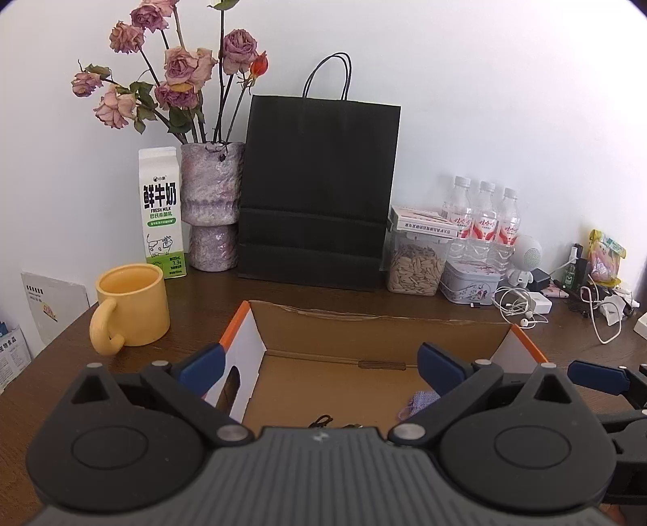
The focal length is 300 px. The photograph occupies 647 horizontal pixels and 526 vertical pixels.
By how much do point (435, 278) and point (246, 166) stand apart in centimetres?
39.0

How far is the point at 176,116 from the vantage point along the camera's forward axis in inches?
17.03

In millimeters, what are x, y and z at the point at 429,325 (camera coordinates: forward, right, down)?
(324, 122, 62)

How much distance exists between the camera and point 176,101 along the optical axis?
0.366m

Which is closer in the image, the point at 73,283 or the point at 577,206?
the point at 577,206

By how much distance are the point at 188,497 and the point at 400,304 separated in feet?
1.644

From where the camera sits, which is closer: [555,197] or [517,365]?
[517,365]

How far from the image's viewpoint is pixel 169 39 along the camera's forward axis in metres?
0.464

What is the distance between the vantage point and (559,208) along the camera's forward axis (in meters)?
0.570

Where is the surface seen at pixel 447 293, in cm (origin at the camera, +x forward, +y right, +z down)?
(54.1, 23.8, 4.3)

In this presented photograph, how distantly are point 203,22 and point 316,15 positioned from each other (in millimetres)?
248

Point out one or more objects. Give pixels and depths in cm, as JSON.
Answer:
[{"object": "open cardboard box", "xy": [380, 320], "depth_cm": 32.4}, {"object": "yellow mug", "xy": [132, 304], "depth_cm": 30.0}, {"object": "milk carton", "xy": [162, 213], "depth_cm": 45.5}, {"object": "black paper bag", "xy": [320, 190], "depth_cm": 48.9}]

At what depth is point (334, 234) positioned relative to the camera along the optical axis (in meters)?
0.511

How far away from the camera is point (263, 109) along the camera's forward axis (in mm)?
447

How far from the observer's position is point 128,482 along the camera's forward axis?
0.120ft

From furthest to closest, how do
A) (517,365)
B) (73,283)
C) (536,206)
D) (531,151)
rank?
(73,283), (536,206), (531,151), (517,365)

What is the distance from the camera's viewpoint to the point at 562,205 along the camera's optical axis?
0.566m

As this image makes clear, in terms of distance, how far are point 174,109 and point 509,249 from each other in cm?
72.1
